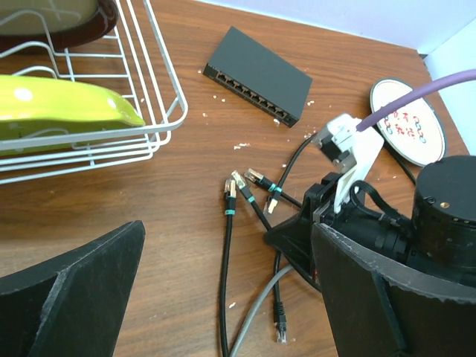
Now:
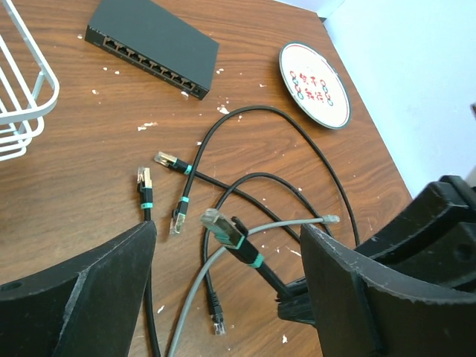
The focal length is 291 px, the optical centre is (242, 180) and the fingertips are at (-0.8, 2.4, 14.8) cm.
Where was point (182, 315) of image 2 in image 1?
[249, 316]
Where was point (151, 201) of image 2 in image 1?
[233, 208]
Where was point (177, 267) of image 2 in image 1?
[252, 271]
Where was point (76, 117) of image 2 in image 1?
[188, 134]
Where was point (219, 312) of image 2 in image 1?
[283, 322]
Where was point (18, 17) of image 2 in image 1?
[170, 60]
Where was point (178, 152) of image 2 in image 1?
[265, 171]
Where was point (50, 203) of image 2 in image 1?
[161, 198]
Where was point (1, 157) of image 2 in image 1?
[134, 158]
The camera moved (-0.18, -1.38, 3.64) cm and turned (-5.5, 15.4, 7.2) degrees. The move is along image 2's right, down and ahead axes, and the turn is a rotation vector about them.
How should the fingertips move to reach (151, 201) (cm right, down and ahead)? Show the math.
Same point in image 1: (233, 208)
Lens distortion: small
Without the rotation = (233, 208) rotated by (5.5, -15.4, -7.2) degrees = (155, 187)
Parallax in y = 187 − 201 = -14 px
Pixels from centre = 187 − 180 = 7 px
Depth = (focal length × move down − pixels from centre × move ahead) ÷ parallax = (291 × (-1.38) − 7 × 3.64) ÷ (-14) = (-401.58 − 25.48) ÷ (-14) = -427.06 ÷ (-14) = 30.5 cm
Right of the camera ≈ -9.7 cm
Down from the camera ≈ 2.1 cm
Offset = (right, down, depth) − fingertips = (-9.7, 2.1, 30.5) − (-0.8, 2.4, 14.8) = (-8.9, -0.3, 15.7) cm
Between the fingers? no
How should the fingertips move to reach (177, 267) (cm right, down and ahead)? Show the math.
Same point in image 1: (252, 271)
Lens distortion: small
Without the rotation = (252, 271) rotated by (5.5, -15.4, -7.2) degrees = (183, 246)
Parallax in y = 246 − 267 = -21 px
Pixels from centre = 246 − 180 = 66 px
Depth = (focal length × move down − pixels from centre × move ahead) ÷ parallax = (291 × (-1.38) − 66 × 3.64) ÷ (-21) = (-401.58 − 240.24) ÷ (-21) = -641.82 ÷ (-21) = 30.6 cm
Right of the camera = (x − centre x) × depth ÷ focal length = (177 − 242) × 30.6 ÷ 291 = -6.8 cm
Down from the camera = (y − centre y) × depth ÷ focal length = (267 − 180) × 30.6 ÷ 291 = 9.1 cm
Offset = (right, down, depth) − fingertips = (-6.8, 9.1, 30.6) − (-0.8, 2.4, 14.8) = (-6.0, 6.7, 15.8) cm
Between the fingers? no
